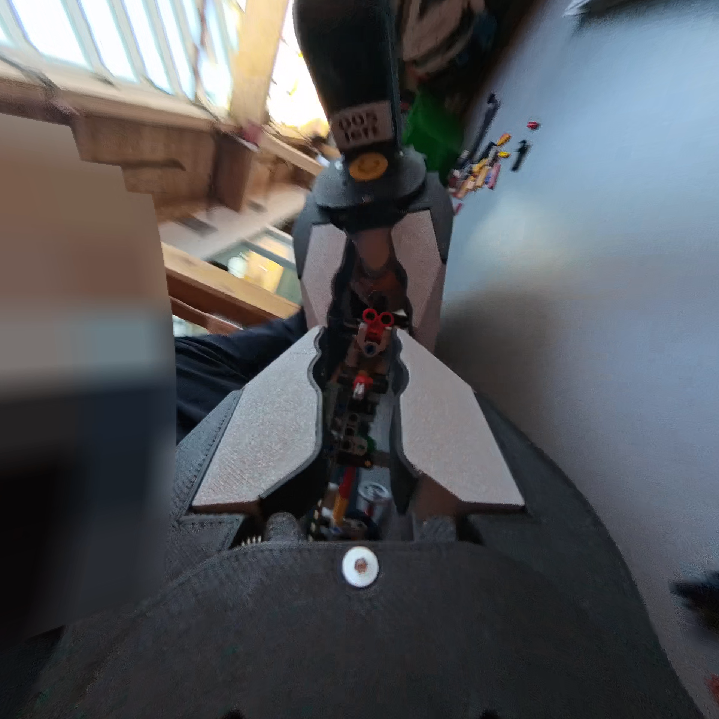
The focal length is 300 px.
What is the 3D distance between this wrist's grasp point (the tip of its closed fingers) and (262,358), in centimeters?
30.2

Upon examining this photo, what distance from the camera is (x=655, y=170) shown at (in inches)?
5.05

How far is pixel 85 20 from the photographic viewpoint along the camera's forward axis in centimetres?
317.6

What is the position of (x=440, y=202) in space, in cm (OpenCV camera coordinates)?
(4.9, -9.4, 18.1)

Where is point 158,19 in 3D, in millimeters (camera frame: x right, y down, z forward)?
(-2587, -4373, 3878)

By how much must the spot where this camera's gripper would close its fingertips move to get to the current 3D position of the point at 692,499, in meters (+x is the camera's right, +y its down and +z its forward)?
(0.085, 0.050, -0.076)

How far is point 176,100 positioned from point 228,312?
4.404m

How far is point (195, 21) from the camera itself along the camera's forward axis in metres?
3.934

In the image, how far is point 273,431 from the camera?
0.261ft

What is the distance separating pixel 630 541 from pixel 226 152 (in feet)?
20.316

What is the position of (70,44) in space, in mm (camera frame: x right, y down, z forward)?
(-3009, -3278, 3142)

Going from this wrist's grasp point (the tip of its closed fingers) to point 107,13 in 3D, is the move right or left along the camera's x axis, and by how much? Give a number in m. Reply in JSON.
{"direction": "left", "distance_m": 2.889}

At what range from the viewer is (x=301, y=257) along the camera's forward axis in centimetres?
18.7

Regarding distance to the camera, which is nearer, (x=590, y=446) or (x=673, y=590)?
(x=673, y=590)

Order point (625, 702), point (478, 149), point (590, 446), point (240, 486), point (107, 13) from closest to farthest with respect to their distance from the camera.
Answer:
point (625, 702) < point (240, 486) < point (590, 446) < point (478, 149) < point (107, 13)

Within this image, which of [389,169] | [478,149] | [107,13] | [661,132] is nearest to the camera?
[661,132]

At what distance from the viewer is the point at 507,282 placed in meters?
0.201

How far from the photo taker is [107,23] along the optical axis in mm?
3468

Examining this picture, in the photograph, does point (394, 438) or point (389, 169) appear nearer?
point (394, 438)

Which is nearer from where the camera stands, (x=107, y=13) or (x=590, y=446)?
(x=590, y=446)

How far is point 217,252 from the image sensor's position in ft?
13.218

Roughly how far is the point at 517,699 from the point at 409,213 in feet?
0.642

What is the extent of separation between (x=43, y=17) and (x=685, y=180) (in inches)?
206.53

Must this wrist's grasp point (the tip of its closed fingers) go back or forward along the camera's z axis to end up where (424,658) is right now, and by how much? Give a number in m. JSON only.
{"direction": "back", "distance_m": 0.112}

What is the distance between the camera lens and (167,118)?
3263mm

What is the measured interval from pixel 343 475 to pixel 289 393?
0.288 ft

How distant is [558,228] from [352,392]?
15.1 centimetres
